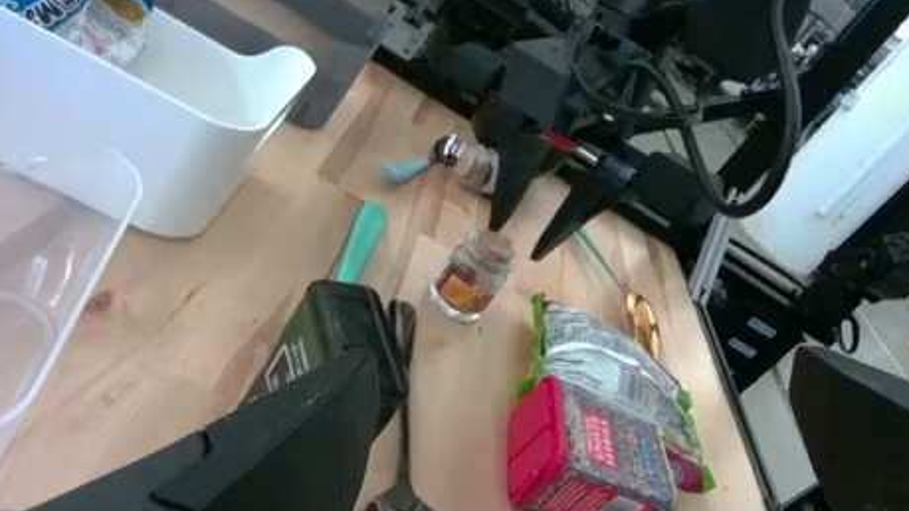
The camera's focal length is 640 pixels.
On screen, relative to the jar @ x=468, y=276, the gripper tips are lower.
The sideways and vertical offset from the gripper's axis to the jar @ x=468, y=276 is 2.0 inches left and 3.9 inches down.
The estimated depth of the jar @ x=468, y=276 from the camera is 16.6 inches.
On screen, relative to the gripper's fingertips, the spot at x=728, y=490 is lower.
